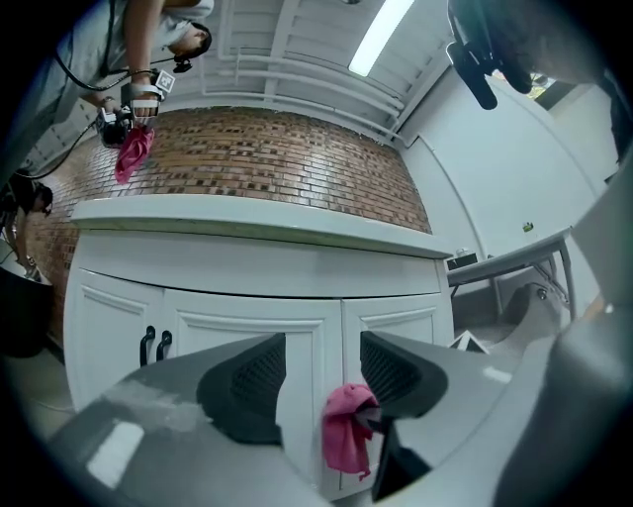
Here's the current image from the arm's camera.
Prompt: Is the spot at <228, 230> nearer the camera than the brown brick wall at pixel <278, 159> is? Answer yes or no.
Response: yes

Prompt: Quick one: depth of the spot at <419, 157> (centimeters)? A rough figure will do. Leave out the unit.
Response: 139

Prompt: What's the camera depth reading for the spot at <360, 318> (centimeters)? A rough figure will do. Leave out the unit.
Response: 24

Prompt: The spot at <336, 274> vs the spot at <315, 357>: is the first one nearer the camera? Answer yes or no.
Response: no

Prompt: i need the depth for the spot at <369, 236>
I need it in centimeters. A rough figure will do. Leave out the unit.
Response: 25

